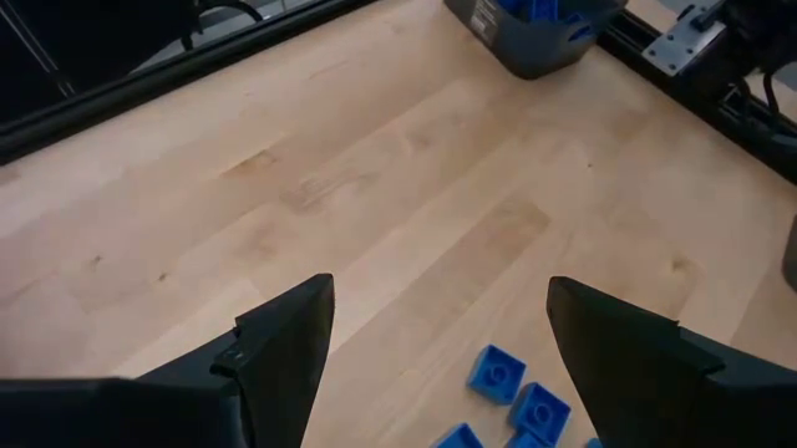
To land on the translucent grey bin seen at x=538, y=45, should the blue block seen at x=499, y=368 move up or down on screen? up
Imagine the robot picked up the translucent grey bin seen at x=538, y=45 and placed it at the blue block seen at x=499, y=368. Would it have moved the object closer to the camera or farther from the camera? closer
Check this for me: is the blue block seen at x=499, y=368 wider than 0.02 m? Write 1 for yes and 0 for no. 1
